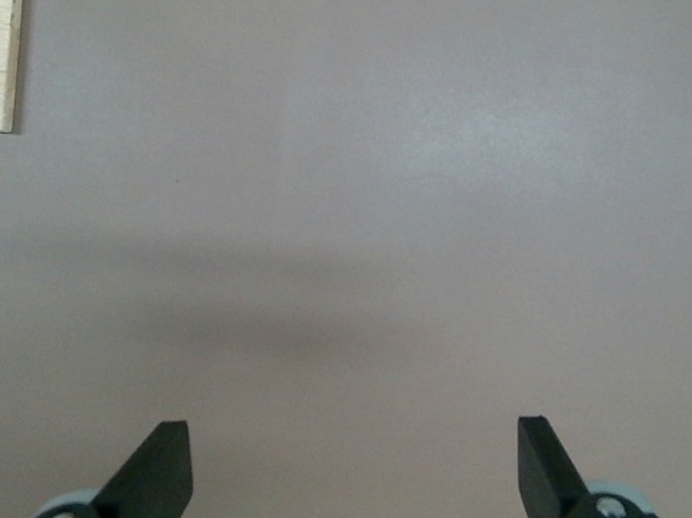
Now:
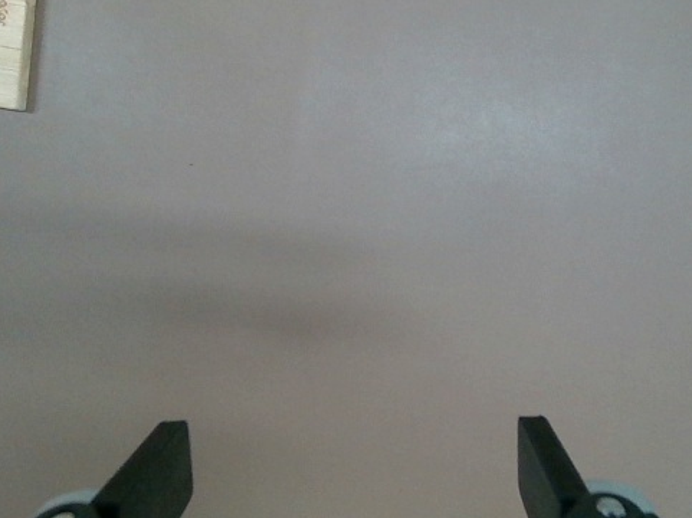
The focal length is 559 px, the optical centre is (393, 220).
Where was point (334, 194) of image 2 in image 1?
[321, 207]
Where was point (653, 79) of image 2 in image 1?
[634, 84]
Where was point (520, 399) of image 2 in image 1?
[520, 407]
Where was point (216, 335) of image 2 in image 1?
[207, 352]
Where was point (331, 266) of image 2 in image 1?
[320, 279]
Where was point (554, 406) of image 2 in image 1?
[555, 412]
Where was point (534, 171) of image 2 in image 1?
[519, 178]
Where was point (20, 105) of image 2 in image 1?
[6, 127]
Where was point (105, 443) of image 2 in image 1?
[98, 464]
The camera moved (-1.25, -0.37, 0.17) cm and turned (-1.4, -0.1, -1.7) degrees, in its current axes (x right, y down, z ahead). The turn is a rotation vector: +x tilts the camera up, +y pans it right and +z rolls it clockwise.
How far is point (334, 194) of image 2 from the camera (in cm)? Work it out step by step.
In image 1: (321, 207)
Lens distortion: small
Without the rotation = (321, 207) rotated by (1.4, 0.1, 1.7) degrees = (323, 191)
Disparity in x = 323 - 334 = -11 px
Pixels from centre = 323 - 393 = -70 px
Depth = (focal length · move right - pixels from centre · move ahead) / disparity = (559 · (-1.25) - (-70) · 0.17) / (-11) = (-698.75 - (-11.9)) / (-11) = -686.85 / (-11) = 62.4 cm
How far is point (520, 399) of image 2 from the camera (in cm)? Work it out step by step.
In image 1: (520, 407)
Lens distortion: small
Without the rotation = (520, 407) rotated by (1.4, 0.1, 1.7) degrees = (515, 396)
Disparity in x = 515 - 520 = -5 px, too small to triangulate
Estimated depth ≈ 63.9 cm
